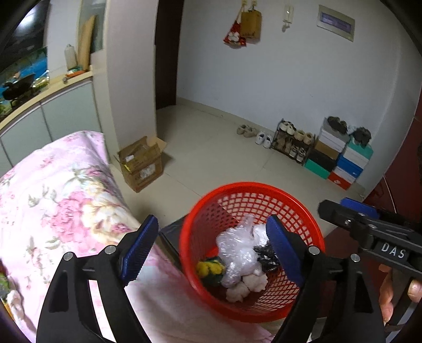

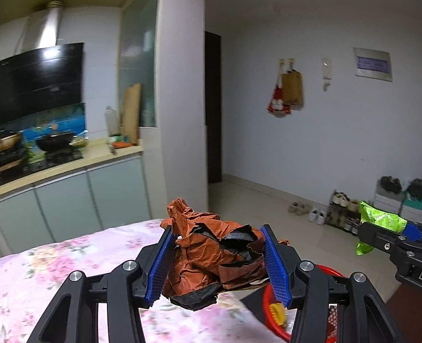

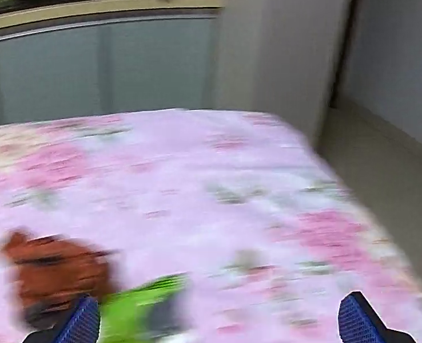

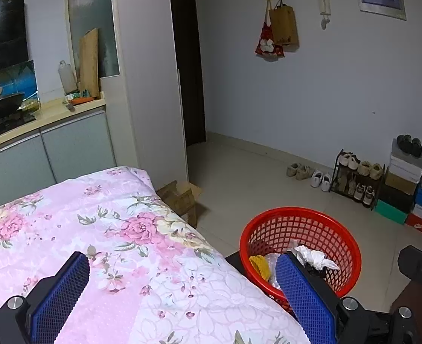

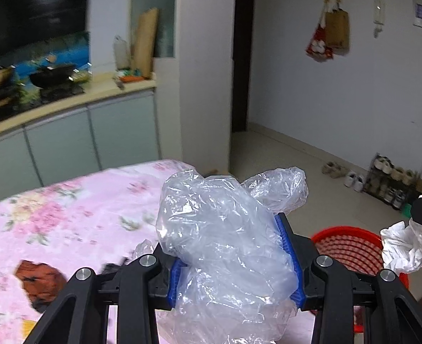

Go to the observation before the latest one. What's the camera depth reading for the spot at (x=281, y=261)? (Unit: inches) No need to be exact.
4 inches
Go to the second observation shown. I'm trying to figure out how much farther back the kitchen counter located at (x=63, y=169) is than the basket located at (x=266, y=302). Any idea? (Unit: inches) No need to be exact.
22 inches
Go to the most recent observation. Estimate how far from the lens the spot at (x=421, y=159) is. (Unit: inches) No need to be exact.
44 inches
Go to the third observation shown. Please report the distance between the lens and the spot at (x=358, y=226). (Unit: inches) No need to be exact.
13 inches
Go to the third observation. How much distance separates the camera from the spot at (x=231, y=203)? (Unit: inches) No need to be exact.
13 inches
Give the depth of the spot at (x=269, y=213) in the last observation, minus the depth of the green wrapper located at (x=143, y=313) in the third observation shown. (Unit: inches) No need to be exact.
-3 inches
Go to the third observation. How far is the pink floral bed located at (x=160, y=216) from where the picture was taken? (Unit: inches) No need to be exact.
12 inches
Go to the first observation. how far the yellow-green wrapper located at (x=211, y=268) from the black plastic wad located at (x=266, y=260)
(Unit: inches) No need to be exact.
4 inches
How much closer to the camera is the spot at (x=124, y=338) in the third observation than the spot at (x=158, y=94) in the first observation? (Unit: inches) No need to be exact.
68 inches
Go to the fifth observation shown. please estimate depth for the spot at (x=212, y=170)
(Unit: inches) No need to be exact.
51 inches
